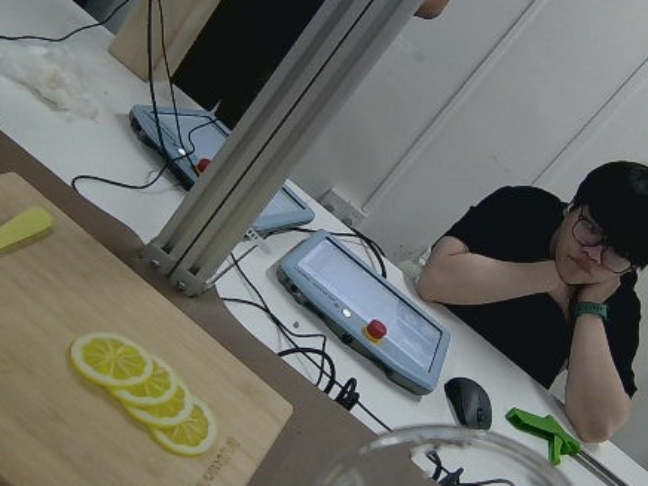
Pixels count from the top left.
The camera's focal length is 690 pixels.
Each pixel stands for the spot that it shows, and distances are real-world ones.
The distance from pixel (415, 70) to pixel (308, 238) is 1.47m.
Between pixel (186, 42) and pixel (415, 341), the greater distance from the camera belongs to pixel (186, 42).
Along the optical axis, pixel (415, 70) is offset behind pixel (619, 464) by 1.14m.
